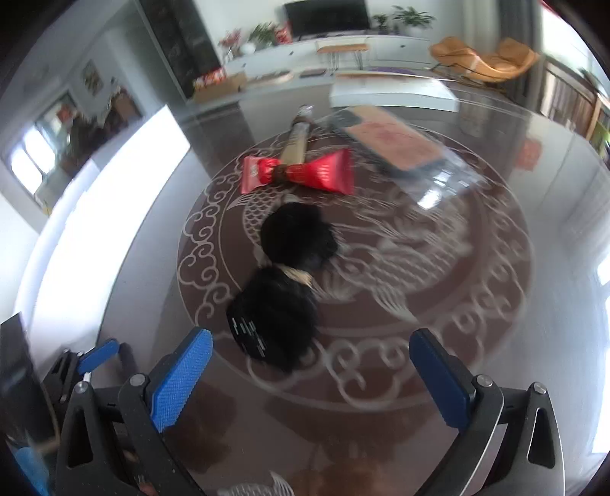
Give me the range from the camera to point <244, 448>. In inches, please. No need to be exact. Just the number.
Answer: 5
Give me the range from the camera to point <204, 183>. In inches, please. No need to be exact. Just the number.
Answer: 11
Give me the range from the camera to point <469, 168>. In inches, please. No need to be exact. Just the number.
Answer: 8
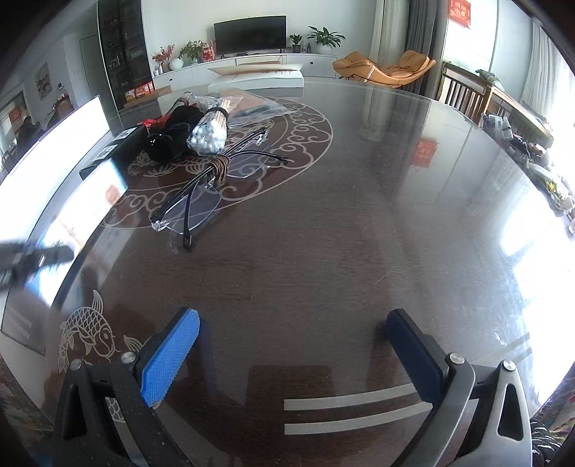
Give me the range from the camera to point <341, 235>. In inches, please. No need to be exact. Just the number.
Answer: 6
Give me the range from the camera to point <408, 247>. In inches, please. No need to be exact. Just the number.
Answer: 6
Give me the range from the camera to point <358, 306>. In inches, please. No need to be exact. Just the number.
Answer: 5
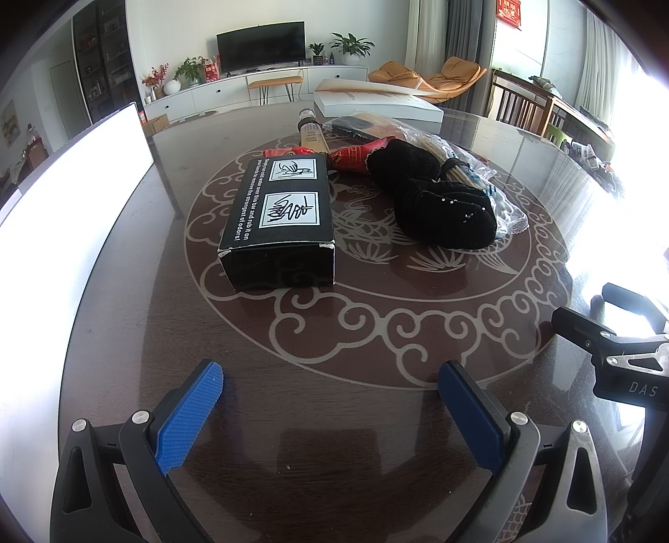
Give me the range from the camera to point <264, 449>. In inches, please. No need to be exact. Just the number.
Answer: 4
Give me the range from the camera to point <472, 112>. In inches, please. No need to be exact. Just the number.
Answer: 74
Give me the range from the camera to point <127, 396>. In inches, please. No need to be exact. Just the number.
Answer: 4
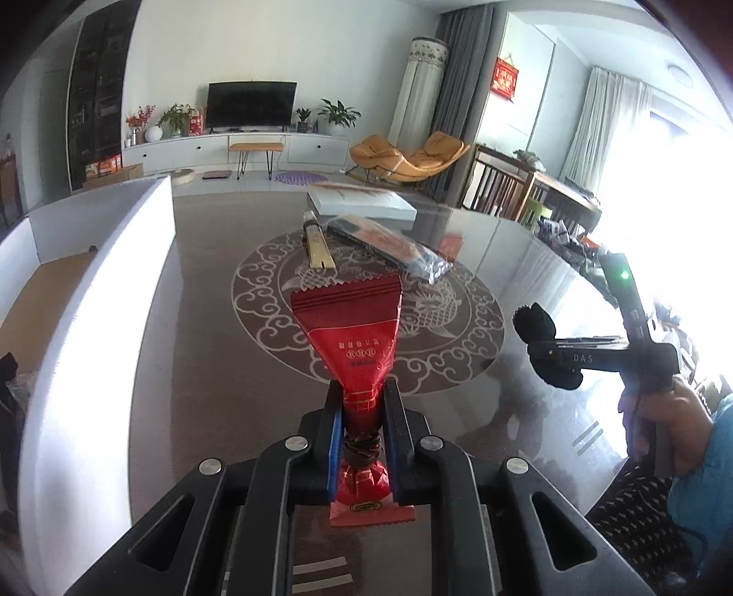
Give me the range from the camera to point <175, 112>. In inches, please. No need to be exact. Just the number.
Answer: 73
Give me the range from the camera to point <379, 76>. In inches, please. No need to be exact. Just the number.
Answer: 91
Give me the range from the camera to point <391, 389>. In inches, please. No need to be exact. Just the number.
Answer: 4
